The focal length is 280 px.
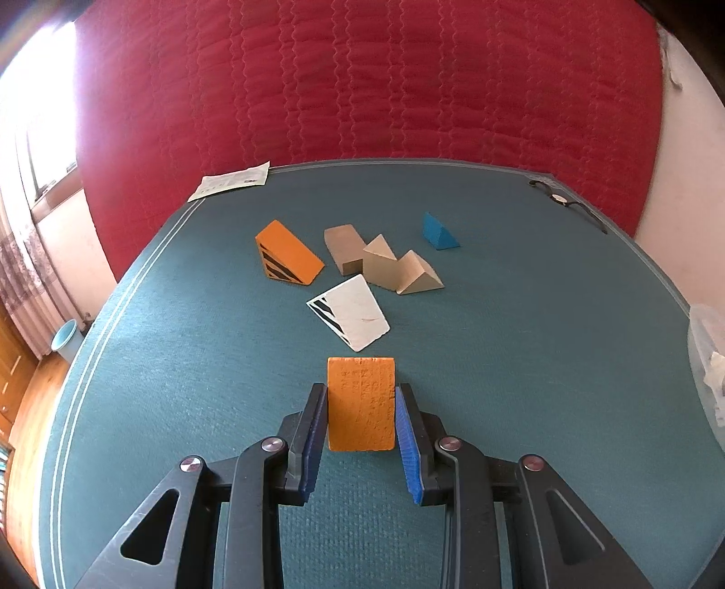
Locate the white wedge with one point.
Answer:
(351, 312)

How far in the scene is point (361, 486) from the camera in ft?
0.381

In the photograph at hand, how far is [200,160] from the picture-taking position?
0.444 meters

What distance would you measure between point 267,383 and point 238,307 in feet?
0.255

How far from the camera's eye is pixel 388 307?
199 millimetres

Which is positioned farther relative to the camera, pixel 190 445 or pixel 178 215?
pixel 178 215

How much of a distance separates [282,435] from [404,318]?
12.5 cm

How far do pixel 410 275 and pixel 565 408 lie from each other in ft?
0.476

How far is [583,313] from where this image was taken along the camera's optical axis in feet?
0.622

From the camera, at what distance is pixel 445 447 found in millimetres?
77

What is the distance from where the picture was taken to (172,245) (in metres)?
0.283

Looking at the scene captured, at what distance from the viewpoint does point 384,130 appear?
0.452 metres

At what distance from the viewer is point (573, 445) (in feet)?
0.385

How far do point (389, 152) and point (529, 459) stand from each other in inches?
21.96

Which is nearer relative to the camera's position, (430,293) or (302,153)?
(430,293)

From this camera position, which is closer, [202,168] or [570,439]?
[570,439]

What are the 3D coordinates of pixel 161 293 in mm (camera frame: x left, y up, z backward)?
(198, 24, -220)

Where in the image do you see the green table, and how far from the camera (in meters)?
[521, 362], 0.162 meters

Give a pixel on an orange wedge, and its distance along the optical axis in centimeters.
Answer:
(361, 403), 11.7 centimeters

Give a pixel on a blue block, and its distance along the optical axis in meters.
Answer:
[437,232], 0.240 meters

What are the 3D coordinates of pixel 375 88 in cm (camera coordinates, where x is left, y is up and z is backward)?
(-2.3, 43.0, -39.3)
